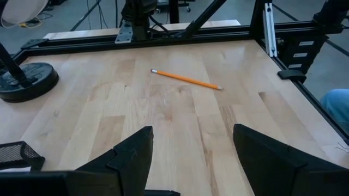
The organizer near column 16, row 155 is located three hundred three millimetres from the end effector's fingertips.
